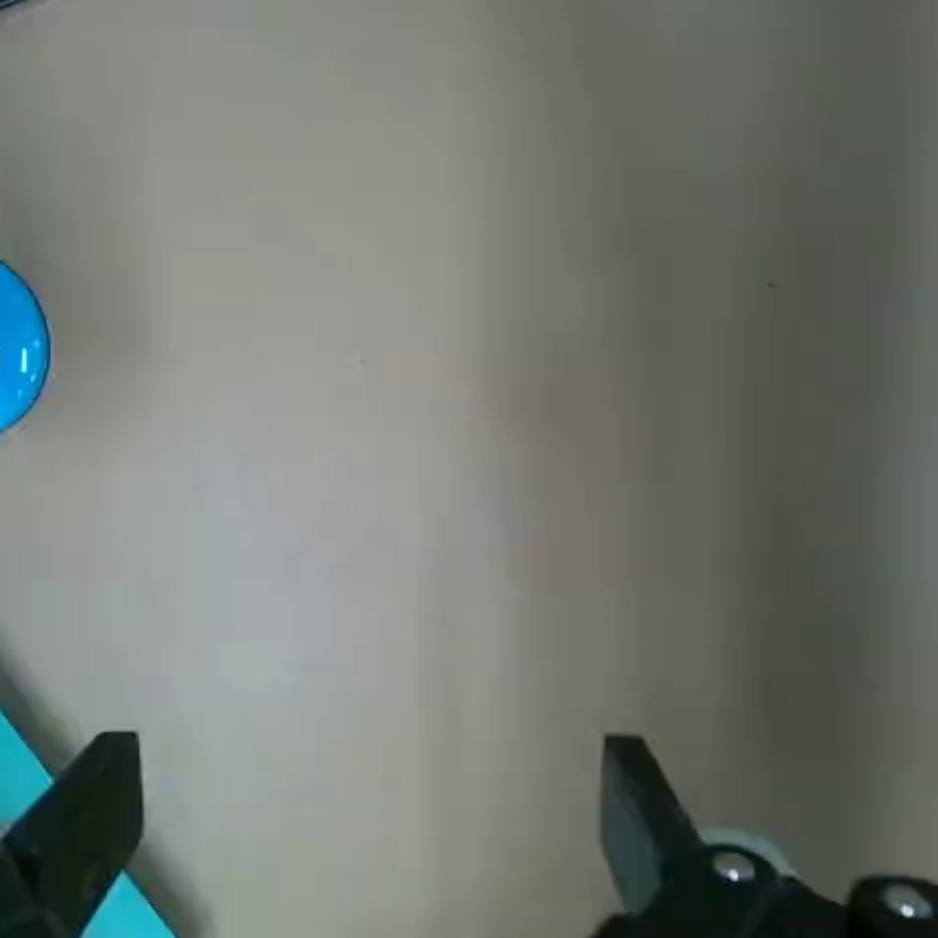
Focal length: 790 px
- Quick one: depth of the screw near x=902, y=896, in cm? Round it. Format: JSON
- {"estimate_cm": 9}
- Side of the screw near x=902, y=896 with respect to the end effector: left or right? Format: JSON
- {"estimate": "right"}
